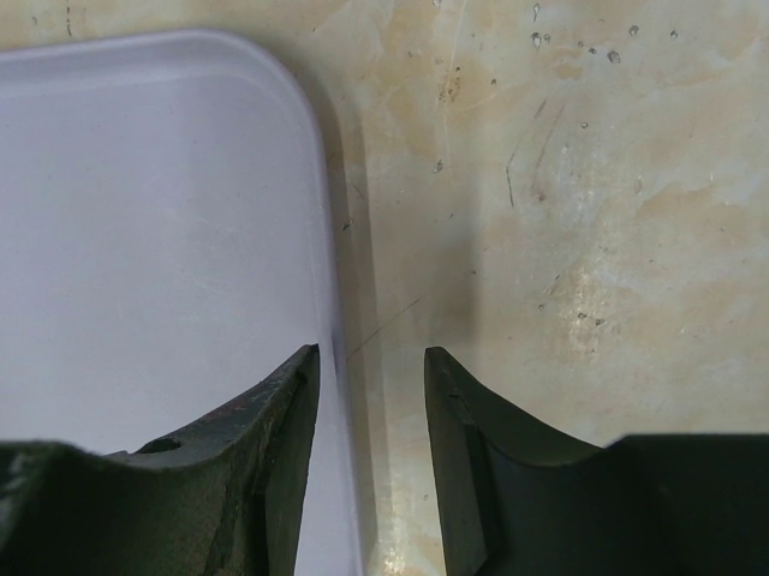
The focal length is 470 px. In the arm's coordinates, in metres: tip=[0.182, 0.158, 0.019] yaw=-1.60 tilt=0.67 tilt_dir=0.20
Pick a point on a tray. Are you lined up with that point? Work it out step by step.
Tray: at (155, 217)
Going straight down, the gripper lands at: (377, 345)
Gap right in the picture ≈ -0.075 m
Gap up in the picture ≈ 0.042 m
Picture right, in the arm's axes = (cos(yaw), sin(yaw)) = (cos(-1.60), sin(-1.60)) = (-0.029, -1.000)
Picture up, in the arm's axes = (-sin(yaw), cos(yaw)) = (1.000, -0.029)
Move = gap right × picture right + gap up × picture up = -0.075 × (-0.029, -1.000) + 0.042 × (1.000, -0.029) = (0.044, 0.074) m
Target = tip + move = (0.182, 0.158) + (0.044, 0.074) = (0.226, 0.232) m
Length of the move = √(0.044² + 0.074²) = 0.086 m
Lined up (within 0.02 m)? 0.086 ≥ 0.02, so no
